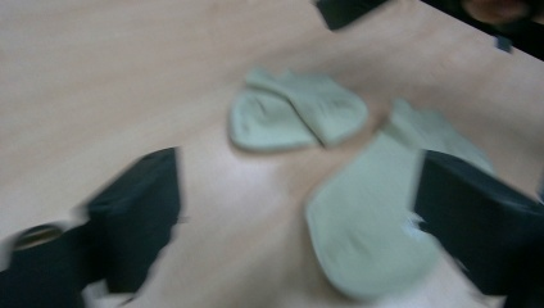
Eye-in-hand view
measured distance the surface at (203,45) to the flat sock @ (372,236) (cm): 21.9
lens-to-flat sock @ (372,236) distance (cm): 16.6
proximity winner the surface at (279,34) vs the folded sock @ (295,112): folded sock @ (295,112)
direct distance the surface at (279,34)–the folded sock @ (295,112) (cm): 12.5
